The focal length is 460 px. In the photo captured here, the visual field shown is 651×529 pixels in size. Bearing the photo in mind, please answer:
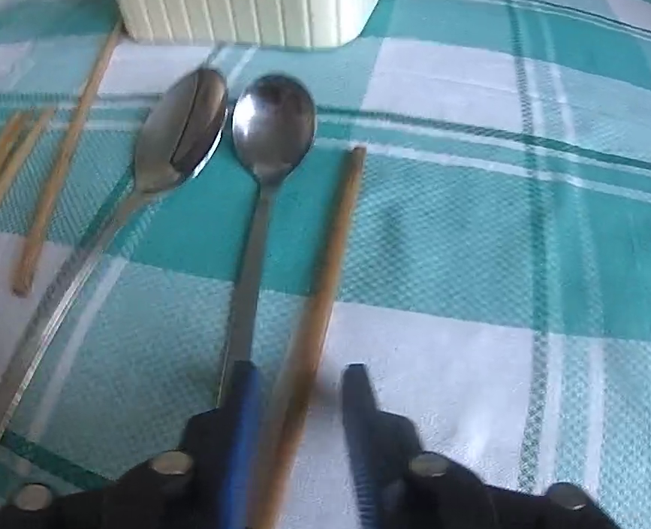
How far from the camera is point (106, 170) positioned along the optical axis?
0.191 m

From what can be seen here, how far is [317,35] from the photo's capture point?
0.229m

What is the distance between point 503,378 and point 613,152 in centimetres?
13.3

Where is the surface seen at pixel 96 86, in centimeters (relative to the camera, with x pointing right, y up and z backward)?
(-13.3, 10.4, -23.1)

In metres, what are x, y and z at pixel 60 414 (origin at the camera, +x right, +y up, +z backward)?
(-0.086, -0.050, -0.128)

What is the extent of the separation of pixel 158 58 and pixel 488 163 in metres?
0.196

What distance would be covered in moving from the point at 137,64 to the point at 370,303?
8.11 inches

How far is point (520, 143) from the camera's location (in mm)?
190

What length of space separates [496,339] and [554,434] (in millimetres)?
37

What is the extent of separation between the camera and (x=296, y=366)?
0.139 m

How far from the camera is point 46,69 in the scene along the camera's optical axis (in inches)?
9.99

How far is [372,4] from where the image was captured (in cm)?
25.6

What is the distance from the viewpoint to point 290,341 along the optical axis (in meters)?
0.143

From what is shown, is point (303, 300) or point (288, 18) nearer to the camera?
point (303, 300)

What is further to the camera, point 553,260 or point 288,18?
point 288,18

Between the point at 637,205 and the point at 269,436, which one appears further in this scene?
the point at 637,205

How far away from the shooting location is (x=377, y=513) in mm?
71

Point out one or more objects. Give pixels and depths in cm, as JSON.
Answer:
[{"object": "spoons", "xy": [269, 139], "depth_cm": 17.9}, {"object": "single chopstick", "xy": [322, 275], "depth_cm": 15.7}]
